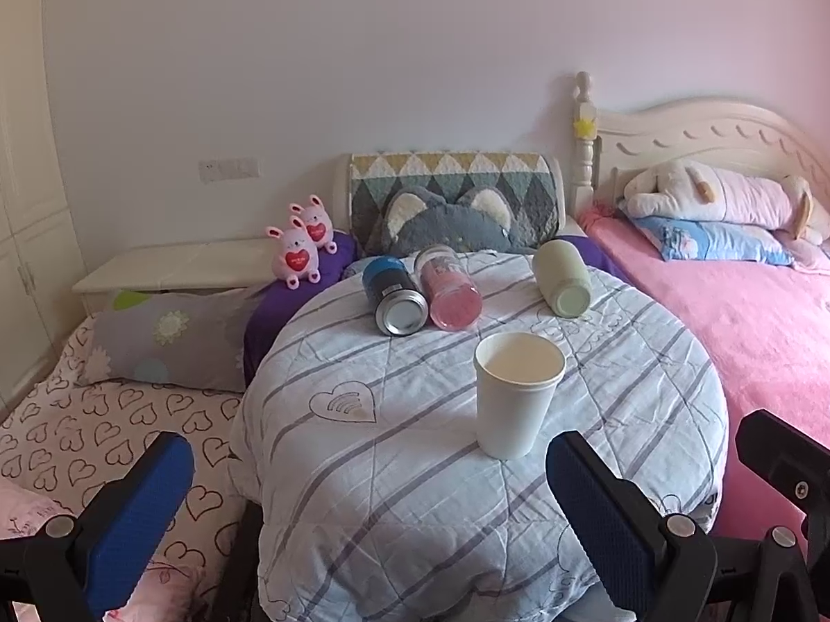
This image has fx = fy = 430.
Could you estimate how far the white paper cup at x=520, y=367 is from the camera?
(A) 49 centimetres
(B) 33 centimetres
B
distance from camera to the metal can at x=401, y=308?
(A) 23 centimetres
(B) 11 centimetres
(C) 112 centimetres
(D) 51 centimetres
D
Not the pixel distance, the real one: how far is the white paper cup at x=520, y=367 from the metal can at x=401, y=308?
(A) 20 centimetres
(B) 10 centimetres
A
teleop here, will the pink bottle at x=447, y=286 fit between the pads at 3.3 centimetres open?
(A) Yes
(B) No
B
